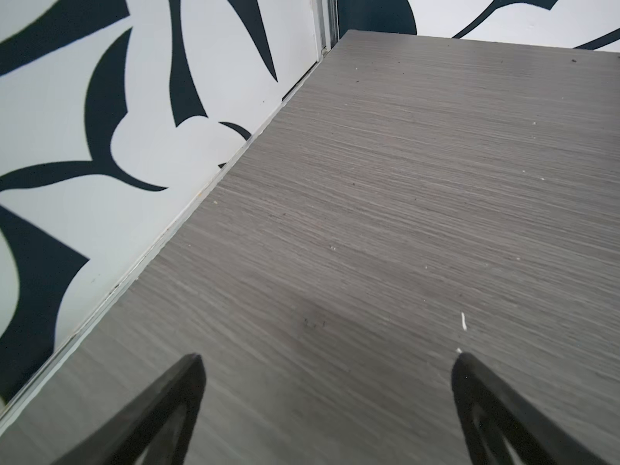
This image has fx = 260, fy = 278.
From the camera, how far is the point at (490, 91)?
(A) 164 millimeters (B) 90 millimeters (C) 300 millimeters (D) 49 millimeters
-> (C)
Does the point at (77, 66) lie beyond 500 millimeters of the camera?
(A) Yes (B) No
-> (B)
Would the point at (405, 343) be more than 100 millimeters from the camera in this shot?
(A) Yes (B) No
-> (A)
